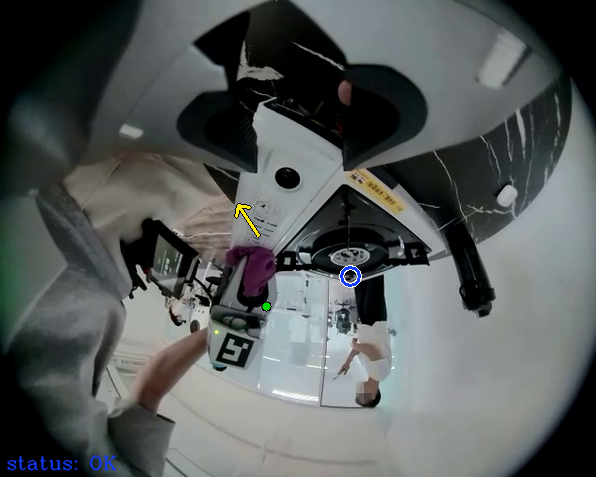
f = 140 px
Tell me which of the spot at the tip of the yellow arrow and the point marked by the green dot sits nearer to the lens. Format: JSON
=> {"estimate": "spot at the tip of the yellow arrow"}
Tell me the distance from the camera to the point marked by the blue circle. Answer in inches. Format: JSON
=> {"estimate_in": 11.3}
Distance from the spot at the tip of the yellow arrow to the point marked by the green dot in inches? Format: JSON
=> {"estimate_in": 7.5}
